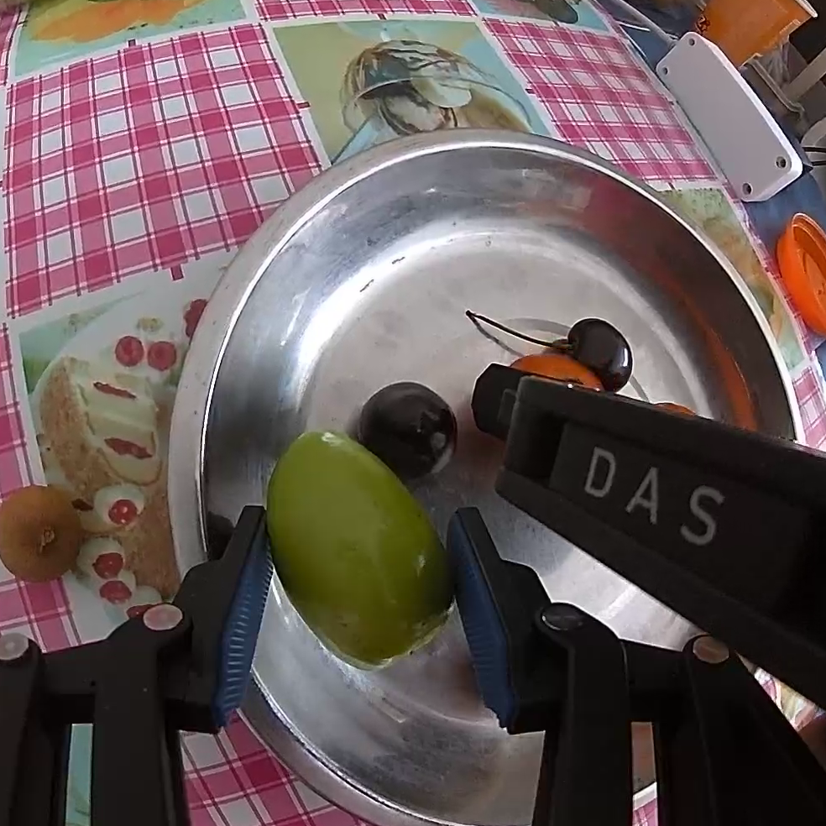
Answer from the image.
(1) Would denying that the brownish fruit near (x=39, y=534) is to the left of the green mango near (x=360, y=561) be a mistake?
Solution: yes
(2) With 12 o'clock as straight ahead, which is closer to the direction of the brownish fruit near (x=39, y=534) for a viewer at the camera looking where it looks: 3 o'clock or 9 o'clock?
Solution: 9 o'clock
